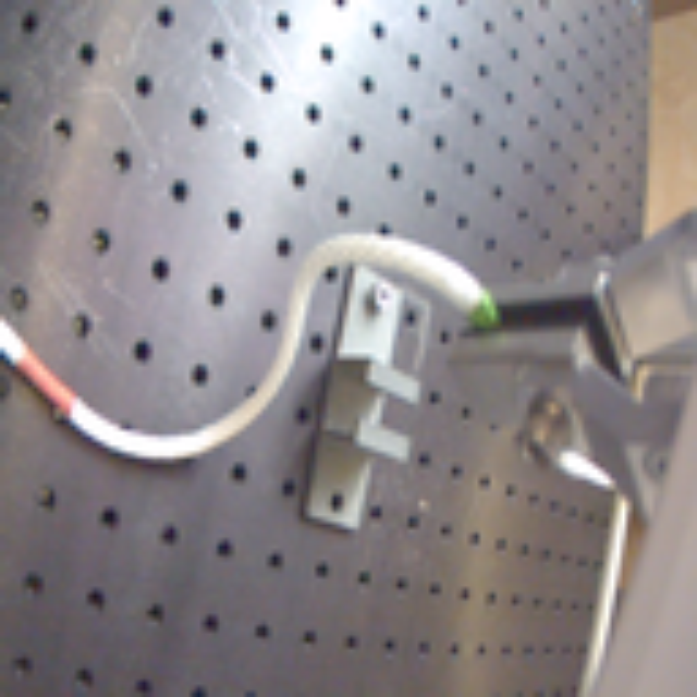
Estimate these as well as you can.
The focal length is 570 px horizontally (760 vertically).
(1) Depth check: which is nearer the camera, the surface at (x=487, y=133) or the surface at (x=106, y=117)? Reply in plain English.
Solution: The surface at (x=106, y=117).
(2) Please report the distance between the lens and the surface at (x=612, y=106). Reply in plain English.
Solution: The camera is 40.5 cm from the surface at (x=612, y=106).
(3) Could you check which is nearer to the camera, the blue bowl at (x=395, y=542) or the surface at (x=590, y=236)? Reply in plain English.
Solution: I can't find the blue bowl in this picture.
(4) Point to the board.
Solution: (x=166, y=166)
